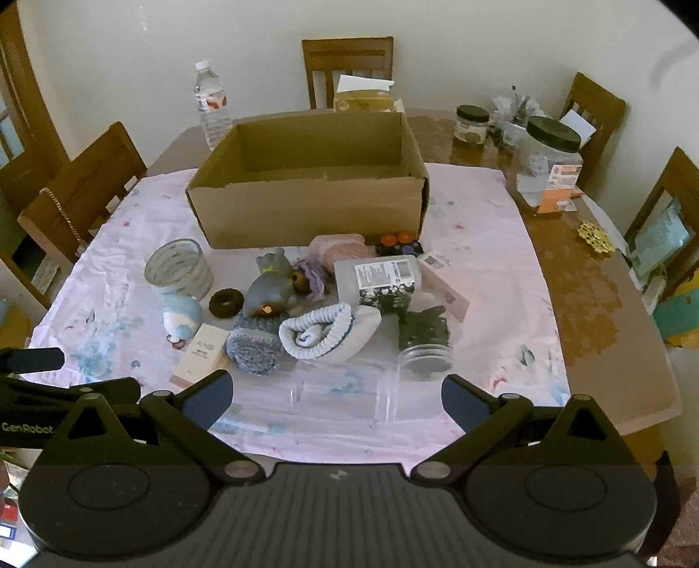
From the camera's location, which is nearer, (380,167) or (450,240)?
(450,240)

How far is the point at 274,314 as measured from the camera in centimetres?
31.8

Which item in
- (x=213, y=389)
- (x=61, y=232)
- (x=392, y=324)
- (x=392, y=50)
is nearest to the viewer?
(x=213, y=389)

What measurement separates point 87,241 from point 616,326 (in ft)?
3.189

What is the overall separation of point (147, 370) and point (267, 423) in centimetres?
16.4

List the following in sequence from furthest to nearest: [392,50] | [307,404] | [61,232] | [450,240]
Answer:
[392,50] → [61,232] → [450,240] → [307,404]

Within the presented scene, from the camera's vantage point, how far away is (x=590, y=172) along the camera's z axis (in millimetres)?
998

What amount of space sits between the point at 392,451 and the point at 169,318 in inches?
10.52

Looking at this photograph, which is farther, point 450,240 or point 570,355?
point 450,240

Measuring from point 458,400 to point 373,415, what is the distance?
0.188 metres

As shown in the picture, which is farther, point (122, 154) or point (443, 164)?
point (122, 154)

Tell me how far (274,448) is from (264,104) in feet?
5.056

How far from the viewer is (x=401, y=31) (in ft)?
3.295

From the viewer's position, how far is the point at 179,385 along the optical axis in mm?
291

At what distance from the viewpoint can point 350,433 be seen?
0.274m

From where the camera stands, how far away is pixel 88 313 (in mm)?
384

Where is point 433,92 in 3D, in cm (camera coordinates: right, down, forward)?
(43.3, -93.9, 121.9)

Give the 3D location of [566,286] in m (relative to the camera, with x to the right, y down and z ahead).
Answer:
(0.305, -0.017, 0.357)

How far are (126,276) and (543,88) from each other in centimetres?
173.2

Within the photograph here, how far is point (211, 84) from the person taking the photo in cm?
53.4

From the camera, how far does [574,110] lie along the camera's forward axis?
1.010m

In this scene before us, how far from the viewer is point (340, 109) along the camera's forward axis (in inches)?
24.69

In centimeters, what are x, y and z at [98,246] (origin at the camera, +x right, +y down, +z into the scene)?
(-43.8, -9.8, 47.4)
